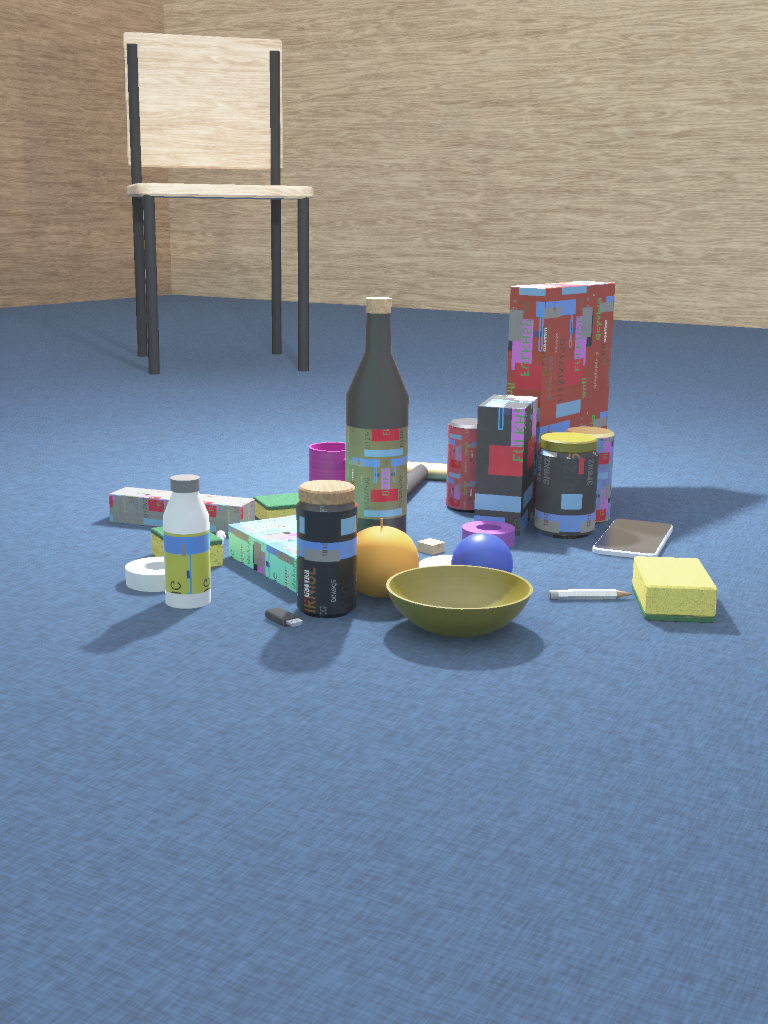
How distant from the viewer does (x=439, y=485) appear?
181.9 cm

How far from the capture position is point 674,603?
1.217 meters

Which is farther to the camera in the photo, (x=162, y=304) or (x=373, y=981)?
(x=162, y=304)

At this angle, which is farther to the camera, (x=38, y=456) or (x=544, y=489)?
(x=38, y=456)

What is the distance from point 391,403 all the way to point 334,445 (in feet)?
1.032

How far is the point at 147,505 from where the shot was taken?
155.5 cm

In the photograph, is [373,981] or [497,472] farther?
[497,472]

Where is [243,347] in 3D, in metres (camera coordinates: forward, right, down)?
(3.609, -0.422, -0.494)

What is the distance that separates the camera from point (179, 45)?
319.4cm

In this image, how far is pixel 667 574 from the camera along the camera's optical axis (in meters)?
1.252

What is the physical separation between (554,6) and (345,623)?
13.245 feet

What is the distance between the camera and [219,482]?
181.8 centimetres

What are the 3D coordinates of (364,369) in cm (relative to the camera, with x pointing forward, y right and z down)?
(142.8, -2.3, -16.9)

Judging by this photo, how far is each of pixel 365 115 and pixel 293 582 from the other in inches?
165.02

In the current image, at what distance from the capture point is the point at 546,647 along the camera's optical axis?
114.5 centimetres

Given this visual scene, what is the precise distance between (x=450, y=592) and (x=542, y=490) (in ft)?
1.073

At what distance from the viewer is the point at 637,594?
4.203 feet

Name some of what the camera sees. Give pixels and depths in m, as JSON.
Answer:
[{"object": "bottle", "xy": [186, 545], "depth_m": 1.225}, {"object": "plug", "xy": [283, 617], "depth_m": 1.192}]
